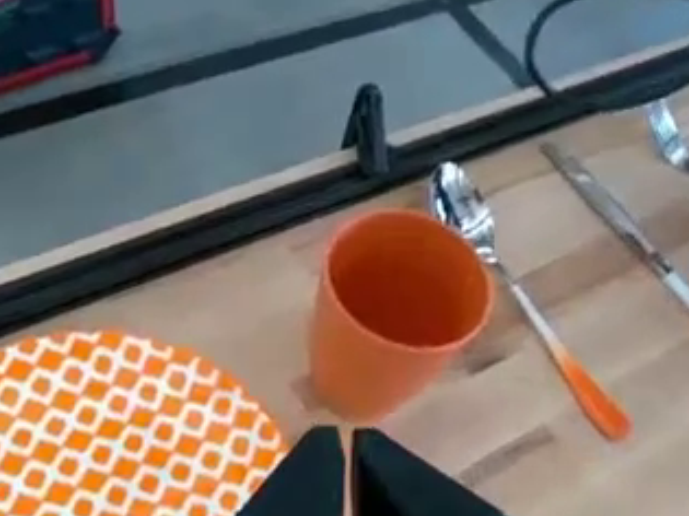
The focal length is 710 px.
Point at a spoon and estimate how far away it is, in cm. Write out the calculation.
Pixel: (447, 195)
Endpoints: (434, 173), (628, 432)
Span in the image = √((628 - 434)² + (432 - 173)²) = 324 px
True span ≈ 20.1 cm
Depth = focal length × true span / span in the image = 710 × 20.1 / 324 = 44.0 cm
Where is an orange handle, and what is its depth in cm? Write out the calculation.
Pixel: (598, 403)
Endpoints: (555, 347), (622, 437)
Span in the image = √((622 - 555)² + (437 - 347)²) = 112 px
True span ≈ 6.5 cm
Depth = focal length × true span / span in the image = 710 × 6.5 / 112 = 41.2 cm
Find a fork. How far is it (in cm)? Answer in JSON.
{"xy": [674, 151], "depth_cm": 54.6}
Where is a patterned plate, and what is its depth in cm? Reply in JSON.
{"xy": [73, 464], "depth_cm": 35.0}
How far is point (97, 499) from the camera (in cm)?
34.4
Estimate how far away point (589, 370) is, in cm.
43.4
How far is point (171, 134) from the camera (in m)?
1.59
